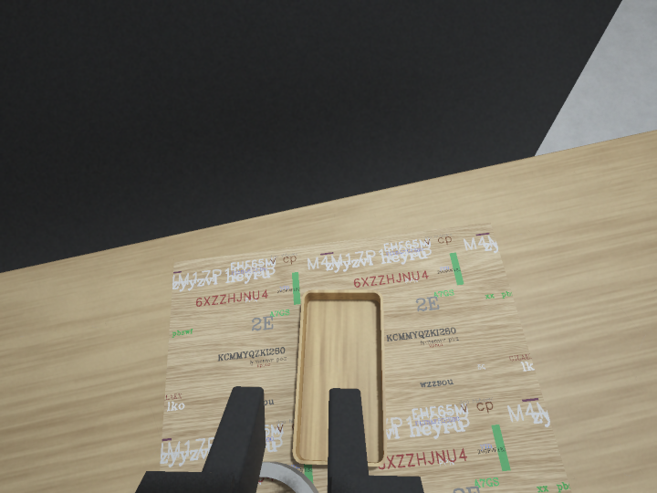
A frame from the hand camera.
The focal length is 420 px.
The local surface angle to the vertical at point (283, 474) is 90 deg.
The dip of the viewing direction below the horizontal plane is 64 deg.
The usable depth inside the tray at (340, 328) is 2.0 cm.
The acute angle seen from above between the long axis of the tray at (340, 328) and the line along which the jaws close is 89 deg.
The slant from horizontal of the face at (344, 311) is 0 deg.
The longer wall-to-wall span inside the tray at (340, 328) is 13.3 cm.
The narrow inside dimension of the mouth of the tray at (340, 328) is 6.7 cm.
